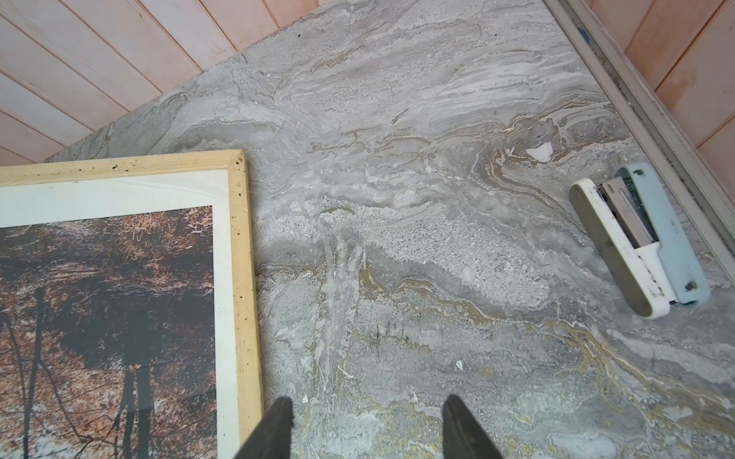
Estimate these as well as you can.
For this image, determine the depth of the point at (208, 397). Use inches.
Looks like 11.4 in.
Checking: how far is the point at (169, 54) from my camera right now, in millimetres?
Somewhere near 455 mm.
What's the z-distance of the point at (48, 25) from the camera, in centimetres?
39.2 cm from the camera.
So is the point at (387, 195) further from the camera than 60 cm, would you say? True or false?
false
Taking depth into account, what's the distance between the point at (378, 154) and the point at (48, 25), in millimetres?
It comes to 446 mm.
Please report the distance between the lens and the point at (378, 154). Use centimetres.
About 34.1 cm from the camera.
